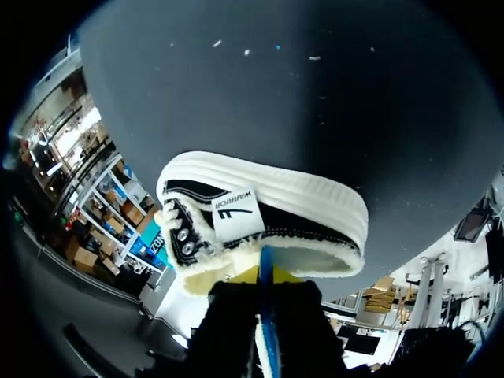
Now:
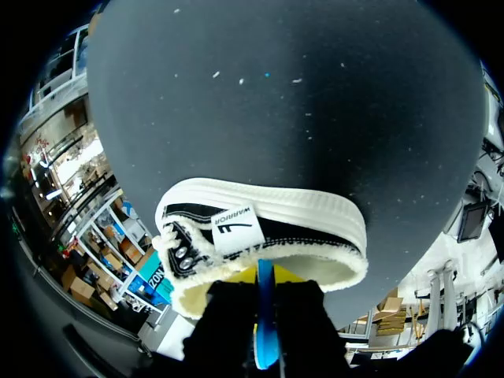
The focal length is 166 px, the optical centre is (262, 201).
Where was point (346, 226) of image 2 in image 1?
[349, 221]
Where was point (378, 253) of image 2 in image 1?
[377, 245]
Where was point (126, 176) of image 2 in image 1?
[125, 149]
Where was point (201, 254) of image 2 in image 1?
[203, 240]
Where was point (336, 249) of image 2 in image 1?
[336, 245]
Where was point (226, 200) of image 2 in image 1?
[227, 180]
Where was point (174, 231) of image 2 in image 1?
[175, 208]
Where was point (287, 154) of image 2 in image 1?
[295, 137]
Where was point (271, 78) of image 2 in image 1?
[282, 51]
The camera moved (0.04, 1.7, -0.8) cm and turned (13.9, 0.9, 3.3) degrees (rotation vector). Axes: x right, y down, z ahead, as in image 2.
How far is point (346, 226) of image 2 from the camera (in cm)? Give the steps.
Match in image 1: (349, 221)
Lens distortion: too large to triangulate
Depth ≈ 10.2 cm
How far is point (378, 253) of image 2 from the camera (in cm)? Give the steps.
Match in image 1: (377, 245)
Lens distortion: too large to triangulate
Depth ≈ 13.8 cm
